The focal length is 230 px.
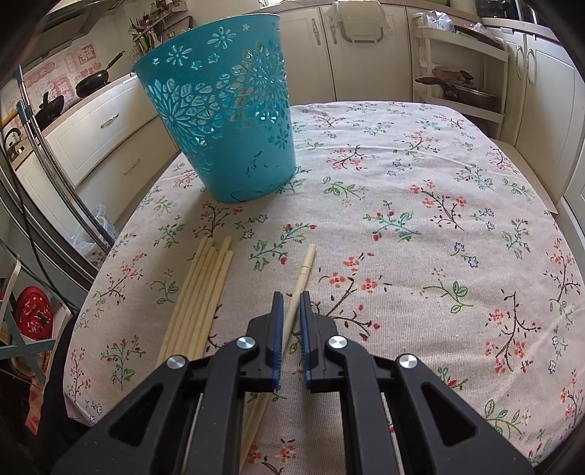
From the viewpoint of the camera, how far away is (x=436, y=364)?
0.285ft

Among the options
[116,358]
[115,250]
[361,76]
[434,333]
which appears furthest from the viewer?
[361,76]

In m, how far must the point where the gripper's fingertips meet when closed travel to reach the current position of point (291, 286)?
0.015

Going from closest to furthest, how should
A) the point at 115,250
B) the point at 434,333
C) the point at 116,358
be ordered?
the point at 434,333, the point at 116,358, the point at 115,250

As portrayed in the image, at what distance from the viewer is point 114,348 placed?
0.125 meters

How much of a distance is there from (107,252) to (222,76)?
2.355ft

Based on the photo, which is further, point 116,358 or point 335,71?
point 335,71

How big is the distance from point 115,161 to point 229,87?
1252 millimetres

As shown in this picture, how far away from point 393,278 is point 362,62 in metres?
1.016

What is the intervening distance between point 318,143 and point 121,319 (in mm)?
277

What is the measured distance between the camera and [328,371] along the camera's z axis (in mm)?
68

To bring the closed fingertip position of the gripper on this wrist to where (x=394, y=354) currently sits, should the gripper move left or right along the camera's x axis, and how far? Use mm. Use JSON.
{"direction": "right", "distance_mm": 51}

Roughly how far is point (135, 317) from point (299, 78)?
110.0 cm

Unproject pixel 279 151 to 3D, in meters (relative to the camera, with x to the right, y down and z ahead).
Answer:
(-0.011, -0.081, 0.185)

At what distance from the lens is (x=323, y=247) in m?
0.154

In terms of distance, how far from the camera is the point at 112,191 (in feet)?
2.977

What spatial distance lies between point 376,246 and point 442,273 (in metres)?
0.050

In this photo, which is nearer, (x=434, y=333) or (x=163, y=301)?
(x=434, y=333)

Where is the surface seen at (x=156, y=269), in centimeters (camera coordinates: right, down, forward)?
(-12.1, 2.1, 17.3)

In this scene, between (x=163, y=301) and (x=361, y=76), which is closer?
(x=163, y=301)

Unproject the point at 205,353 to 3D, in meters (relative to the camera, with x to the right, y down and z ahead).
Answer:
(-0.053, 0.066, 0.119)

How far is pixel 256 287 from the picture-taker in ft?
0.473

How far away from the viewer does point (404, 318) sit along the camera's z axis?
0.109 meters

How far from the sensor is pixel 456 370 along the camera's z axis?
8.0 cm

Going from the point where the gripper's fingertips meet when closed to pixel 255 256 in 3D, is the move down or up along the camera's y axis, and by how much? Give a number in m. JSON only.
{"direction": "up", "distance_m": 0.028}

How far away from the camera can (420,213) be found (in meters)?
0.154

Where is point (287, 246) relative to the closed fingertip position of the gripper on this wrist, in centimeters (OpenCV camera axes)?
(-0.5, -3.5, 3.1)
